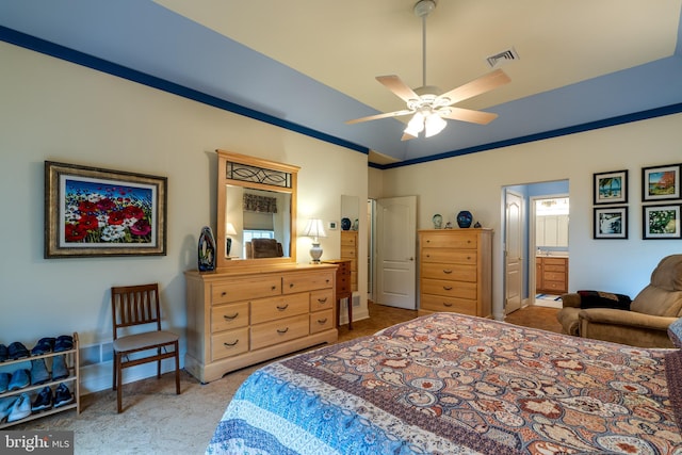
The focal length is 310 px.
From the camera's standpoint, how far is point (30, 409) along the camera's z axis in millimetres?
2062

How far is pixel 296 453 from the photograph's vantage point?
1044mm

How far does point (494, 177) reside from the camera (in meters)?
4.73

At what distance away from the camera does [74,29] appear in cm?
233

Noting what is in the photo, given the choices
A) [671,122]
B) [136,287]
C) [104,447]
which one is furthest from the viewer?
[671,122]

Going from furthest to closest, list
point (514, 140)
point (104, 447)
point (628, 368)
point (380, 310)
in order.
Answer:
point (380, 310) → point (514, 140) → point (104, 447) → point (628, 368)

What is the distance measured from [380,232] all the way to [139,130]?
4106 millimetres

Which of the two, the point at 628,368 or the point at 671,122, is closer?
the point at 628,368

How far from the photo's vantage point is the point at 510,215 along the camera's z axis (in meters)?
5.07

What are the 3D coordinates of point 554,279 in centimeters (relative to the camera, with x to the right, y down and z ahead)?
(481, 118, 698)

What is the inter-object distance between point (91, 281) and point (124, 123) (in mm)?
1386

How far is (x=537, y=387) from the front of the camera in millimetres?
1228

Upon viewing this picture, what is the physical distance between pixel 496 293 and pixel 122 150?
5.02 meters

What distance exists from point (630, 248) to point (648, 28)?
2.36 metres

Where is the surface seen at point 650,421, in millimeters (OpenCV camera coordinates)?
(991, 621, 993)

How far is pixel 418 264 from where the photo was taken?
5379 mm

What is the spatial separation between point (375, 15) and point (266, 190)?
209 centimetres

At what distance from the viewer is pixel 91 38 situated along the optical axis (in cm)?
242

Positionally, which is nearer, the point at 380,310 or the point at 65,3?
the point at 65,3

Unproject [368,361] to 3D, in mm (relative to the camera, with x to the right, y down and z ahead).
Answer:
(130, 640, 1479)

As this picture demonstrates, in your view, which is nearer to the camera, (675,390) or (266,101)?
(675,390)

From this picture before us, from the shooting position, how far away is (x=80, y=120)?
2523 mm

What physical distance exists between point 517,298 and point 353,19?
5067mm
